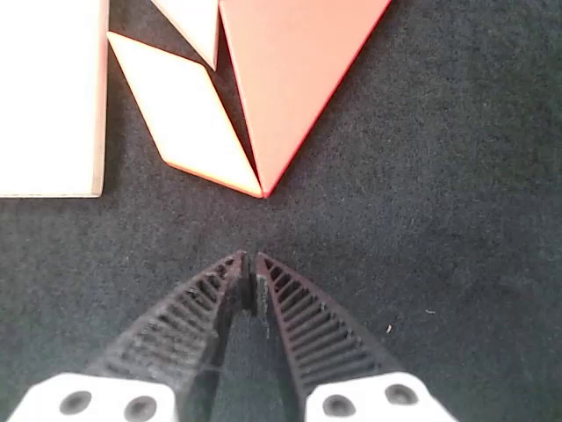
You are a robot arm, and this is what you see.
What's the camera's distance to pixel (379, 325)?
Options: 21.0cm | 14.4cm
14.4cm
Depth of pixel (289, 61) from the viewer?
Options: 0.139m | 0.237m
0.139m
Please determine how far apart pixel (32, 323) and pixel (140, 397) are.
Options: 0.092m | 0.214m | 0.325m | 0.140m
0.092m
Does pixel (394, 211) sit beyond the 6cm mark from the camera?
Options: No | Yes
Yes
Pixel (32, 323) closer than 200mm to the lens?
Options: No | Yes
Yes
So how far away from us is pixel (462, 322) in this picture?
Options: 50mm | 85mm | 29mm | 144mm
144mm
